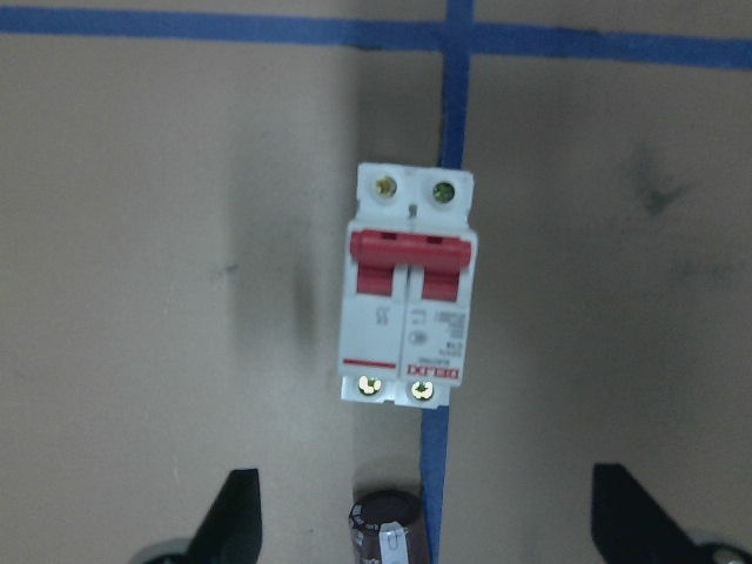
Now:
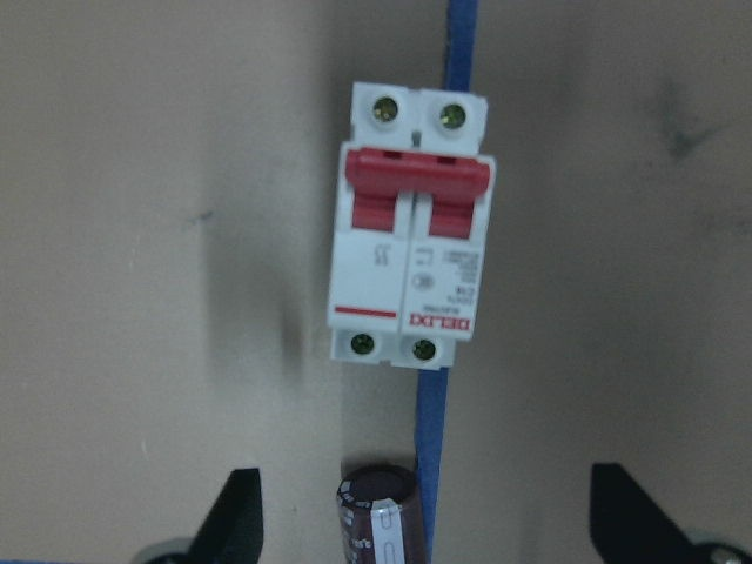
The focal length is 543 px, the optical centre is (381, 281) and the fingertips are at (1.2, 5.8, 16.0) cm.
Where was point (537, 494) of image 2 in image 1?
[536, 513]
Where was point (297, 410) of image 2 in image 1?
[313, 440]
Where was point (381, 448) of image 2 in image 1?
[389, 474]
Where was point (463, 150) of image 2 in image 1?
[453, 222]
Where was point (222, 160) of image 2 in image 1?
[245, 220]
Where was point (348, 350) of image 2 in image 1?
[356, 392]
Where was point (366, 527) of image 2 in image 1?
[375, 548]
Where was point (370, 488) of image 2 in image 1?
[379, 511]
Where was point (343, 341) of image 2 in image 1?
[351, 385]
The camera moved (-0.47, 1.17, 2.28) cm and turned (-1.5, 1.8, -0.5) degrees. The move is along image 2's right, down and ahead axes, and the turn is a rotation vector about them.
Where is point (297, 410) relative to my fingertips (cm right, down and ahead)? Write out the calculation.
Match in image 1: (313, 440)
Lens distortion: small
Without the rotation = (313, 440) rotated by (1.5, -1.8, 0.5) degrees = (295, 425)
Shift in y = 425 - 410 = 15 px
Pixels from centre = 425 - 281 = 144 px
Depth = (focal length · move down - pixels from centre · move ahead) / shift = (543 · 1.17 - 144 · 2.28) / 15 = (635.31 - 328.32) / 15 = 306.99 / 15 = 20.5 cm
Right of the camera = (x - centre x) · depth / focal length = (297 - 381) · 20.5 / 543 = -3.2 cm
Down from the camera = (y - centre y) · depth / focal length = (410 - 281) · 20.5 / 543 = 4.9 cm
Offset = (right, down, depth) - fingertips = (-3.2, 4.9, 20.5) - (1.2, 5.8, 16.0) = (-4.4, -0.9, 4.5) cm
Would the fingertips close on that exact spot? no
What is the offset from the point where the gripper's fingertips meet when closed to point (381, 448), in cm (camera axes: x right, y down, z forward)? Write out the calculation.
Match in image 1: (389, 474)
Lens distortion: small
Without the rotation = (389, 474) rotated by (1.5, -1.8, 0.5) degrees = (370, 458)
Shift in x = 370 - 381 = -11 px
Pixels from centre = 370 - 381 = -11 px
Depth = (focal length · move right - pixels from centre · move ahead) / shift = (543 · (-0.47) - (-11) · 2.28) / (-11) = (-255.21 - (-25.08)) / (-11) = -230.13 / (-11) = 20.9 cm
Right of the camera = (x - centre x) · depth / focal length = (381 - 381) · 20.9 / 543 = 0.0 cm
Down from the camera = (y - centre y) · depth / focal length = (448 - 281) · 20.9 / 543 = 6.4 cm
Offset = (right, down, depth) - fingertips = (0.0, 6.4, 20.9) - (1.2, 5.8, 16.0) = (-1.2, 0.6, 4.9) cm
Would the fingertips close on that exact spot? no
